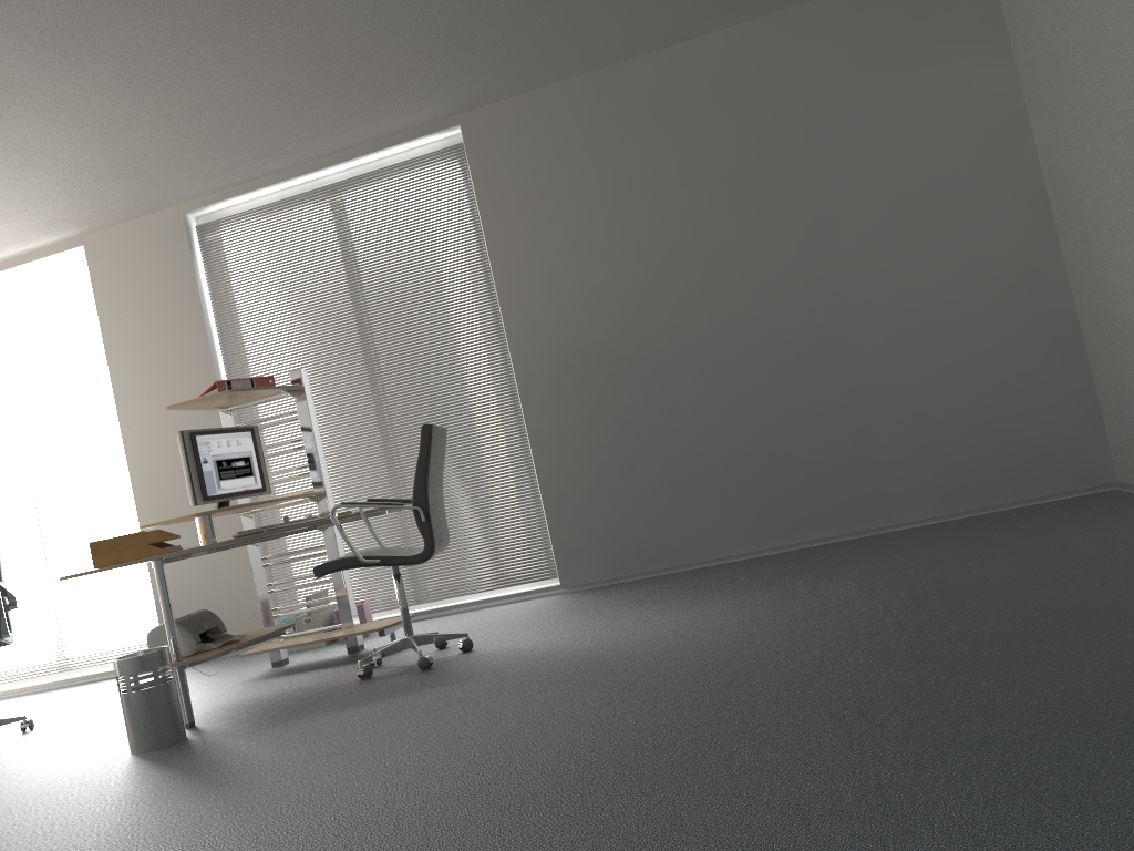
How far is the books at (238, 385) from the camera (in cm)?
522.6
